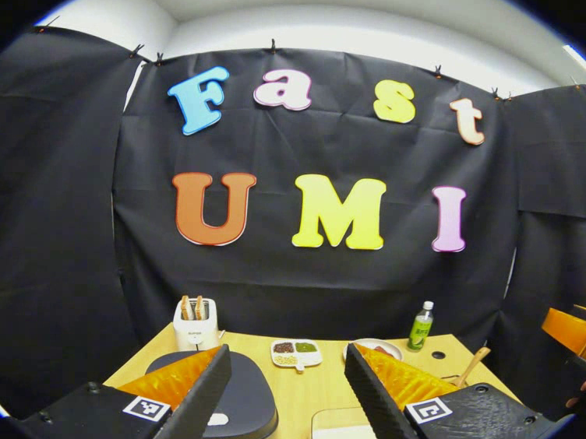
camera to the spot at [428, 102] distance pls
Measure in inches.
33.3
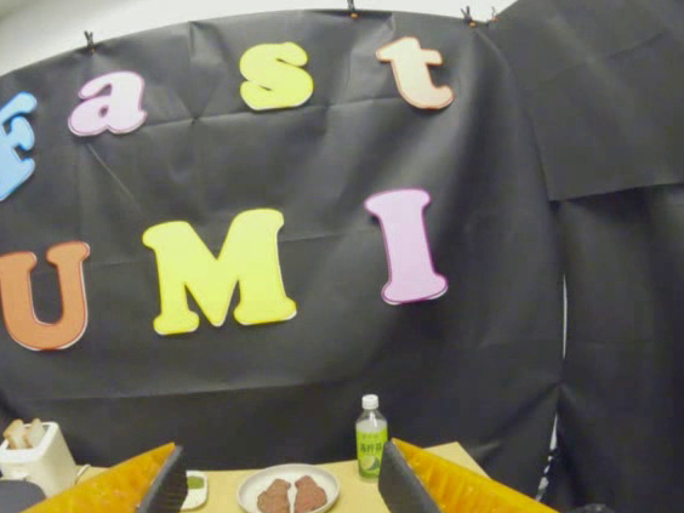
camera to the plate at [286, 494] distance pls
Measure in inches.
24.6
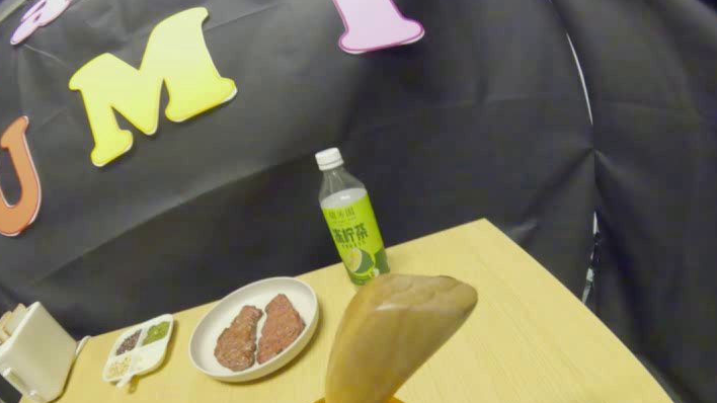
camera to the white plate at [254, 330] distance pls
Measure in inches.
15.8
